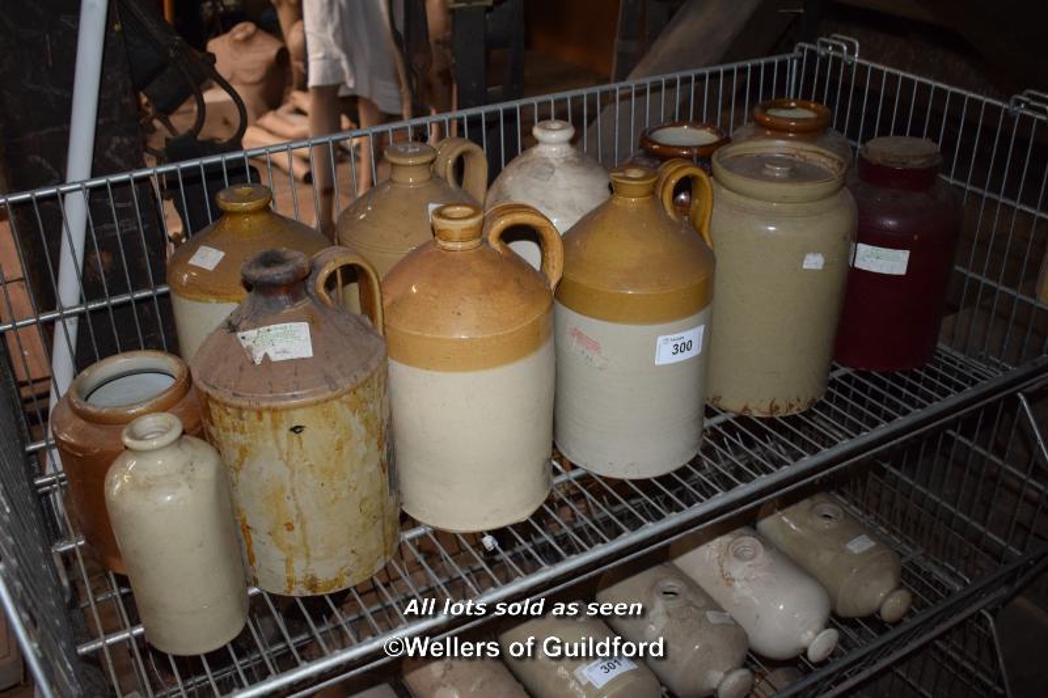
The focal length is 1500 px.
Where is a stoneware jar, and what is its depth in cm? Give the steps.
Pixel: (303, 426)
Edge pixels: (284, 250), (321, 591)
Apparent size = √((321 − 284)² + (591 − 250)²) = 343 px
Physical size ≈ 36.3 cm
Depth = focal length × physical size / apparent size = 1500 × 36.3 / 343 = 158.7 cm
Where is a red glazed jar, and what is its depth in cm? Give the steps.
Pixel: (898, 257)
Edge pixels: (884, 369), (911, 139)
Apparent size = √((911 − 884)² + (369 − 139)²) = 232 px
Physical size ≈ 31.1 cm
Depth = focal length × physical size / apparent size = 1500 × 31.1 / 232 = 201.1 cm
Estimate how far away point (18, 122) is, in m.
2.082
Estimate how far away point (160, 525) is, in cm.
152.0
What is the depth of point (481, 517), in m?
1.747
